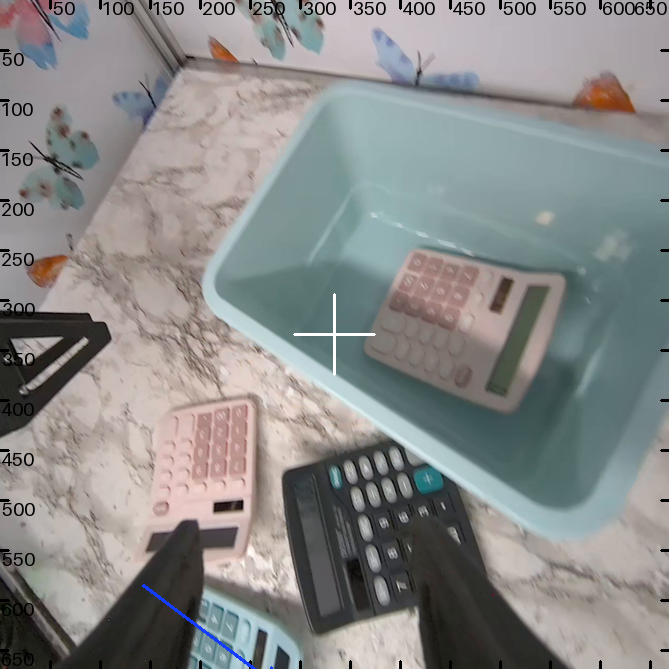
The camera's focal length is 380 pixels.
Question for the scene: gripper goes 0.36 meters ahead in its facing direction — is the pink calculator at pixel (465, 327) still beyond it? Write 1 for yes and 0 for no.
0

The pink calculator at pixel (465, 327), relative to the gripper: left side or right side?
Right.

